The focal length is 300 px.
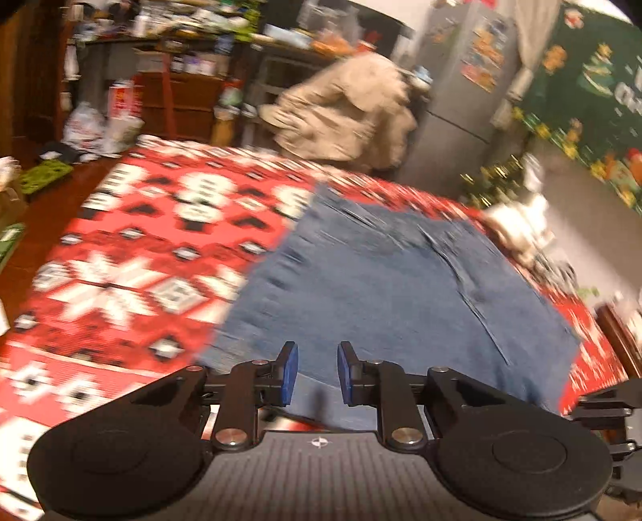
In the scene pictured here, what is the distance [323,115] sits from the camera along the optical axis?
37.67 inches

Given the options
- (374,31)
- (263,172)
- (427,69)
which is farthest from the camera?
(427,69)

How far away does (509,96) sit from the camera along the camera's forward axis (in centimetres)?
111.4

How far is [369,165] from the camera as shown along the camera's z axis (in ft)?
3.864

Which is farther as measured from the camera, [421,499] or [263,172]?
[263,172]

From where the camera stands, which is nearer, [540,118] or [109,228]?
[109,228]

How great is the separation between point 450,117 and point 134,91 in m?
1.847

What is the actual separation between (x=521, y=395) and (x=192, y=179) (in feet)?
1.550

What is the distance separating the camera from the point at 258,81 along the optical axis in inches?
58.41

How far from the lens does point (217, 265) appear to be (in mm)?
264

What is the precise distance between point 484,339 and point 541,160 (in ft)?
4.717

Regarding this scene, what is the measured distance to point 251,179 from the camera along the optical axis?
412 millimetres

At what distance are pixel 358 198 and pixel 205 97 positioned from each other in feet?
4.584

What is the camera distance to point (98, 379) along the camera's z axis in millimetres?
150

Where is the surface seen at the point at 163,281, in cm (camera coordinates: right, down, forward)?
(-13.3, 0.1, 22.9)

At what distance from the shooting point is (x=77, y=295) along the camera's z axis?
7.27 inches

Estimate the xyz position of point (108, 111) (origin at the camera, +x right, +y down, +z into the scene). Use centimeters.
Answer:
(-132.8, -105.8, 129.1)

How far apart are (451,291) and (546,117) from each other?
4.487 feet

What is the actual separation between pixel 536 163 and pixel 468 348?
4.770 ft

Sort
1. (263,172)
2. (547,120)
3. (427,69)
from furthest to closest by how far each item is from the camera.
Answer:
(427,69) > (547,120) > (263,172)

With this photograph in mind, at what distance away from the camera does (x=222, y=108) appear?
4.610ft

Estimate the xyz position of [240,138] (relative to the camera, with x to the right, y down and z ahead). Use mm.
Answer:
(-434, -777, 1468)

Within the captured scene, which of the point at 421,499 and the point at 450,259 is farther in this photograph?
the point at 450,259
